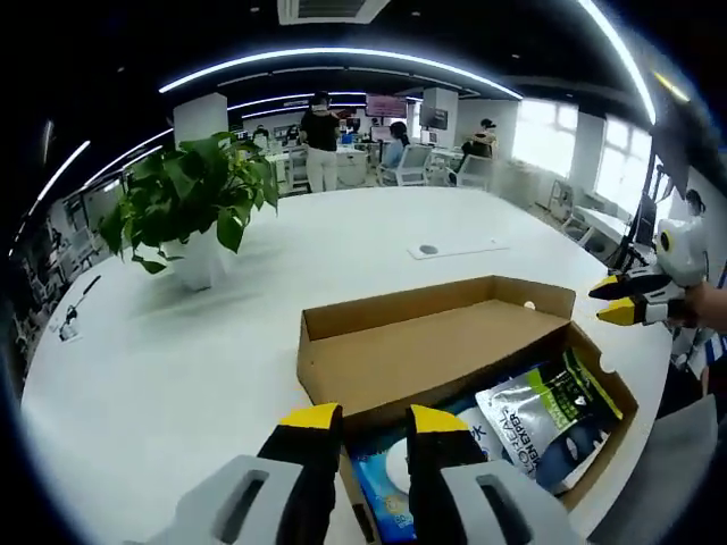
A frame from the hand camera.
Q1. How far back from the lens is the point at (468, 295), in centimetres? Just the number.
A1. 34.5

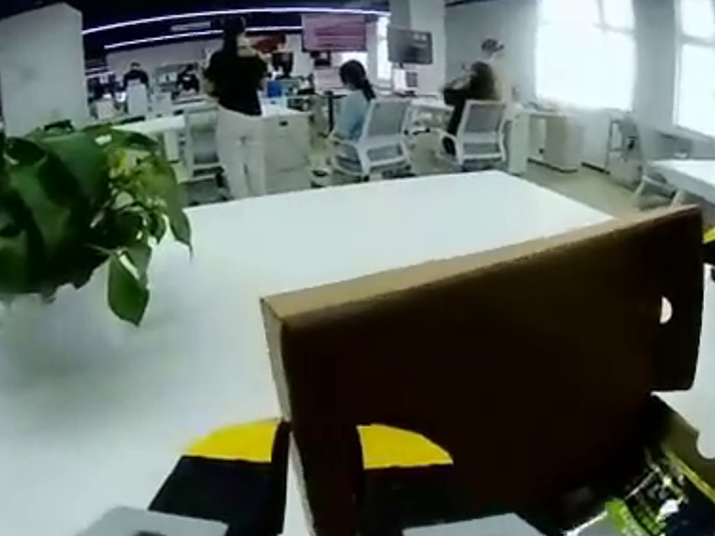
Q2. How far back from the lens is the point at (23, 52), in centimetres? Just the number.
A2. 318.5

